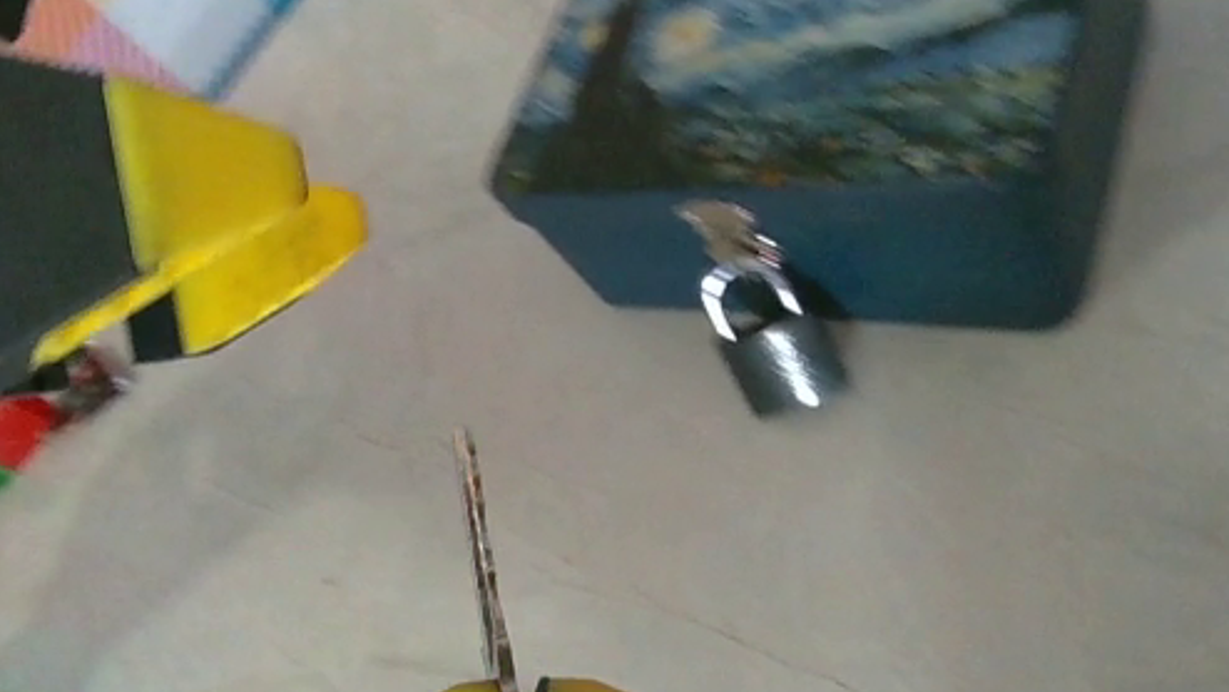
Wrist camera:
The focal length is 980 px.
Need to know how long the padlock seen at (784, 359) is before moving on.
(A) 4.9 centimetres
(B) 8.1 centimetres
(A) 4.9 centimetres
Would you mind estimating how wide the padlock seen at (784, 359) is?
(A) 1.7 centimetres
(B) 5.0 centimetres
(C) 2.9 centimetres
(C) 2.9 centimetres
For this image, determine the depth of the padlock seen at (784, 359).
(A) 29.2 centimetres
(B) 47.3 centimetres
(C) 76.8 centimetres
(A) 29.2 centimetres
